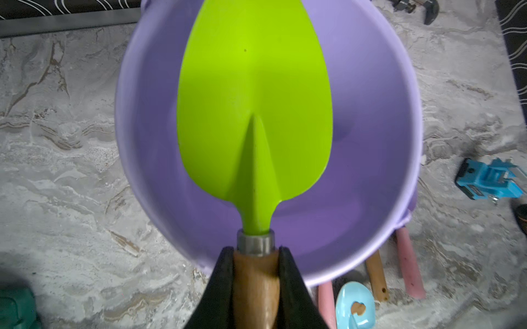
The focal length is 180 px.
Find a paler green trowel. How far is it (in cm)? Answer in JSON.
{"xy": [255, 120], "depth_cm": 8.9}
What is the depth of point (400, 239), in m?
0.321
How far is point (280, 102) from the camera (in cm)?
9.0
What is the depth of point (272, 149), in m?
0.091
